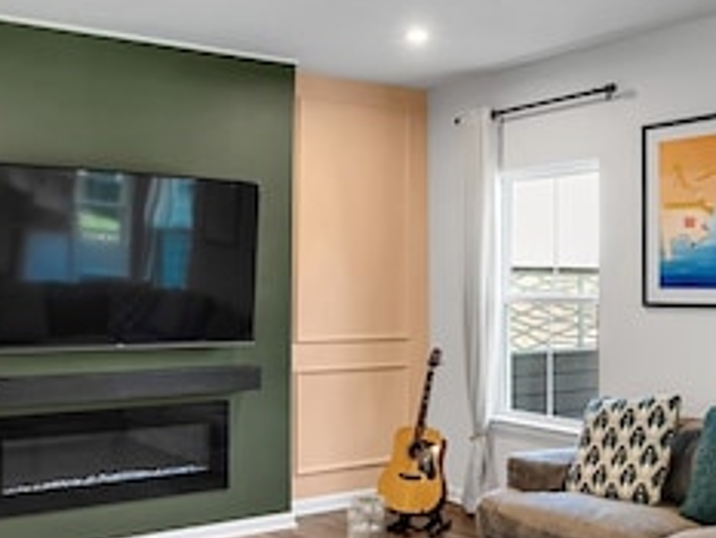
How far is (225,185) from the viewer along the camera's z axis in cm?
510

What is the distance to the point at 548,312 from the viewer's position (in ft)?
17.9

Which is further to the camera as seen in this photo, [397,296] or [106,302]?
[397,296]

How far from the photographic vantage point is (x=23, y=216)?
4.45 metres

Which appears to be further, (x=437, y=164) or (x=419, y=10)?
(x=437, y=164)

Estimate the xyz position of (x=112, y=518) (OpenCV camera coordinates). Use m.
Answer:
(-1.22, 1.24, 4.80)

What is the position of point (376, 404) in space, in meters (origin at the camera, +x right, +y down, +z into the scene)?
(0.11, 0.83, 5.96)

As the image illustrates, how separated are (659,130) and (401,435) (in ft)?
6.89

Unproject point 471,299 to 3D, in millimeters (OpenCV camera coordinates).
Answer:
(654, 181, 5645)

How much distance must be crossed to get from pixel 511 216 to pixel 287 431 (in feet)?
5.87

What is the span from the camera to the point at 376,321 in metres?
5.94

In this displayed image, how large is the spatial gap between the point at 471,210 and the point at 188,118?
1694 mm

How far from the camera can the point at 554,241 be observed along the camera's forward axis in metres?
5.41

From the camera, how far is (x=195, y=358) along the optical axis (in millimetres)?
5137

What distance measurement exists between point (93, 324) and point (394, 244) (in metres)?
2.07

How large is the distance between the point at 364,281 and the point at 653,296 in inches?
72.2

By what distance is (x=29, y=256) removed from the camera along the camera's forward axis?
14.7 feet

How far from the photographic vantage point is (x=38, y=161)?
462 cm

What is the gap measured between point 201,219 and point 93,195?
592 millimetres

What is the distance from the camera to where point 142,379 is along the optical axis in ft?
15.9

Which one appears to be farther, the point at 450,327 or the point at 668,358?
the point at 450,327
